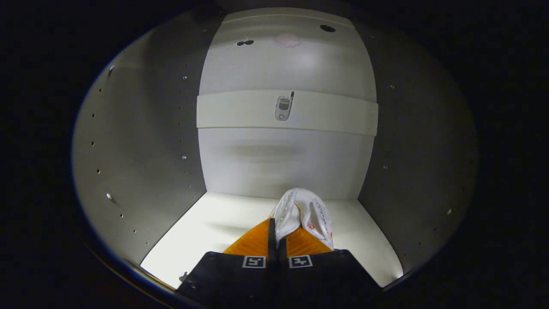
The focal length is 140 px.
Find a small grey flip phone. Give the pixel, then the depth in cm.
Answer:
(283, 107), 21.9 cm

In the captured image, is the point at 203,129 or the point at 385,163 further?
the point at 203,129

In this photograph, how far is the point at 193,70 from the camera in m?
0.170

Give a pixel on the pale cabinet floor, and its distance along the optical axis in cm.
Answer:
(214, 227), 18.4 cm

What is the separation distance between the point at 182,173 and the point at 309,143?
234 mm

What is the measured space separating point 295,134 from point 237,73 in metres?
0.168

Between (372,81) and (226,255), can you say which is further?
(372,81)

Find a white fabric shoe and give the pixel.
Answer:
[305,210]

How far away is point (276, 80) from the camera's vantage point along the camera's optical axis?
0.667ft

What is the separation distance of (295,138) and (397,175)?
0.187 m

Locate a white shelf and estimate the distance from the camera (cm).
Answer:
(240, 109), 22.4 cm

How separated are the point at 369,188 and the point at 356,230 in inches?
4.06

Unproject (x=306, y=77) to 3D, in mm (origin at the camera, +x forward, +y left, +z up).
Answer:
(198, -49, 163)

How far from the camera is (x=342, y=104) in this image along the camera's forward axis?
21.0 cm

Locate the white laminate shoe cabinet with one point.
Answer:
(141, 141)

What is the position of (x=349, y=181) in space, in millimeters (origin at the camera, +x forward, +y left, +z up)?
(263, -149, -51)

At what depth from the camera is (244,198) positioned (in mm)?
280

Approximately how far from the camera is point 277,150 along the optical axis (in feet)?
0.812

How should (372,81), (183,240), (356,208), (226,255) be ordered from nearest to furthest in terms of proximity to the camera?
(226,255), (183,240), (372,81), (356,208)

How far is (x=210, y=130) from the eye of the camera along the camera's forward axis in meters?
0.240

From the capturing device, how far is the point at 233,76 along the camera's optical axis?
0.201m

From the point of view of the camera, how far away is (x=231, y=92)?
212 millimetres
